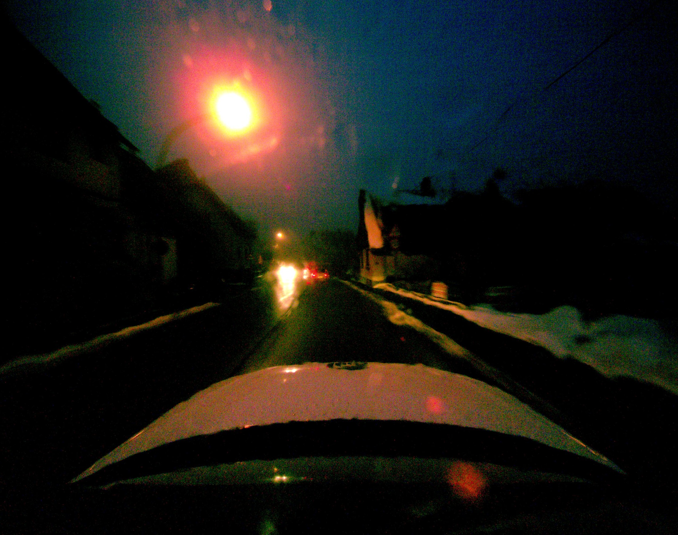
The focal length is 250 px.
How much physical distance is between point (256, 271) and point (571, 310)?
21750 millimetres

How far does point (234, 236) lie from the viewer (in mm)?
23728

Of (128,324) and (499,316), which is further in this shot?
(128,324)

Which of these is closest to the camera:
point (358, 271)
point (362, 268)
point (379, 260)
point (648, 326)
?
point (648, 326)

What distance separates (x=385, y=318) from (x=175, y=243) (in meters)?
13.0

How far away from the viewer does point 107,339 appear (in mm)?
5889

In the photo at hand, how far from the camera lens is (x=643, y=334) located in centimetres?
551

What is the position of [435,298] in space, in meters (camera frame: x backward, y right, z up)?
(-8.97, 3.25, -1.15)

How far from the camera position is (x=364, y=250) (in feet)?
66.9

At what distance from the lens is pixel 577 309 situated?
7262 mm

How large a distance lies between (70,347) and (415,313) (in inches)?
310

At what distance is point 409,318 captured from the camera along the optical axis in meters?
6.75

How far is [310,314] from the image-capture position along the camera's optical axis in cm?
824

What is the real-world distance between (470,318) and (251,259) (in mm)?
20509

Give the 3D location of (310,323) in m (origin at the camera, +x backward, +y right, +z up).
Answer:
(-7.08, -0.93, -1.58)

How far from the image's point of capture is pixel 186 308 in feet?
32.8

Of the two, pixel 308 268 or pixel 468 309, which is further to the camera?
pixel 308 268

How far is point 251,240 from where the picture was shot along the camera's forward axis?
2323 centimetres

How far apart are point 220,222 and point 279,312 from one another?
1759 centimetres

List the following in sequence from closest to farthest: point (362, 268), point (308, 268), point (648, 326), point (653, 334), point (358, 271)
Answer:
point (653, 334)
point (648, 326)
point (362, 268)
point (358, 271)
point (308, 268)

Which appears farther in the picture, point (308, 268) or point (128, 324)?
point (308, 268)

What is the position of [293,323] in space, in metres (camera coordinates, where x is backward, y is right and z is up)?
(-7.13, -1.40, -1.58)

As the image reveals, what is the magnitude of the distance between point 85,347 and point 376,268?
13.6 metres
